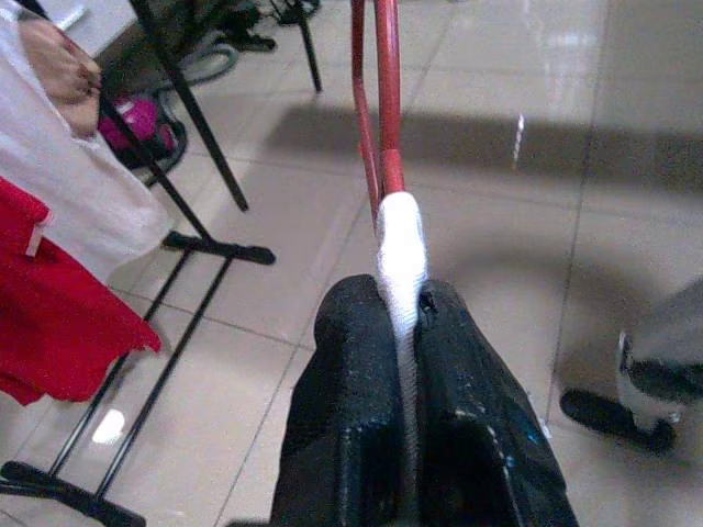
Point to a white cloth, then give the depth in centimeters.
401,257, 8.5 cm
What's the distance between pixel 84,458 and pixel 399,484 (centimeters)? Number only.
117.2
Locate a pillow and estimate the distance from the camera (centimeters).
Not in the image.
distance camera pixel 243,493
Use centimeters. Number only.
88.7
